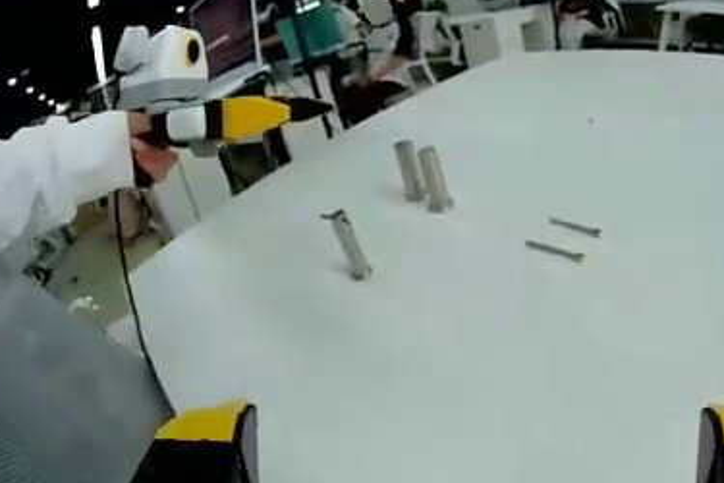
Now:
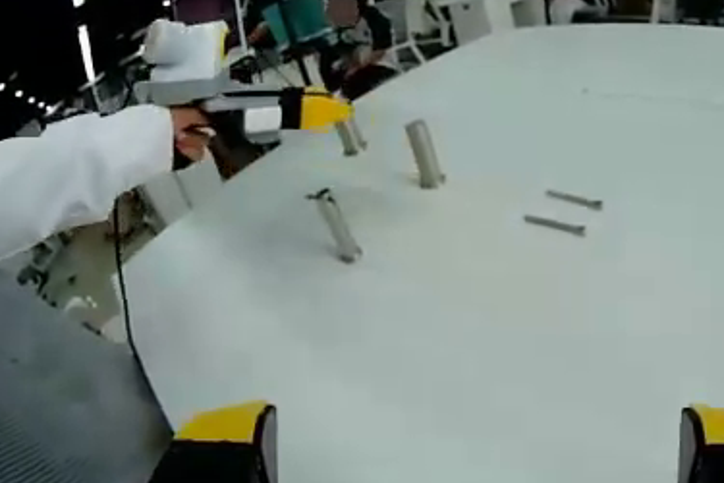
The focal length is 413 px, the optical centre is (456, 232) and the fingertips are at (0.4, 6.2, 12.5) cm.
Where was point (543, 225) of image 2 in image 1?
[545, 250]
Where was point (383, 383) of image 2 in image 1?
[387, 393]
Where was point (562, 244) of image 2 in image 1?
[564, 270]
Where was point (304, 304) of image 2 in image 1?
[310, 317]
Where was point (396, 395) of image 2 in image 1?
[399, 404]
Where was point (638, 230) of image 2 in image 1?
[638, 257]
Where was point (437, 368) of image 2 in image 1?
[439, 381]
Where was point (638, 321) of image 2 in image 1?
[631, 342]
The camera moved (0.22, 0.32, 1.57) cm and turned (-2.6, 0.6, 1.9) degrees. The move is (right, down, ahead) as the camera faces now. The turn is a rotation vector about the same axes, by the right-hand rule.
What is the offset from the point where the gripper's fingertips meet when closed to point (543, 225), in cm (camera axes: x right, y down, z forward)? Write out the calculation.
Match in image 1: (545, 250)
Lens distortion: small
Without the rotation = (545, 250) rotated by (2.6, -0.6, -1.9) degrees = (541, 228)
Disparity in y = 228 - 225 = 3 px, too small to triangulate
Depth by eye: about 31.1 cm
Right of the camera: about 6.7 cm
Down from the camera: about -0.6 cm
From the fingertips = (right, down, depth) - fingertips = (6.7, -0.6, 31.1) - (0.4, 6.2, 12.5) = (6.3, -6.8, 18.6) cm
If I closed now, would that point be between the fingertips? no
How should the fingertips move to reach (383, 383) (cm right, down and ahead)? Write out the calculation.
Match in image 1: (387, 393)
Lens distortion: small
Without the rotation = (387, 393) rotated by (2.6, -0.6, -1.9) degrees = (389, 374)
Disparity in y = 374 - 383 = -9 px, too small to triangulate
Depth by eye: about 22.4 cm
Right of the camera: about -4.2 cm
Down from the camera: about 8.7 cm
From the fingertips = (right, down, depth) - fingertips = (-4.2, 8.7, 22.4) - (0.4, 6.2, 12.5) = (-4.6, 2.5, 9.9) cm
If I closed now, would that point be between the fingertips? no
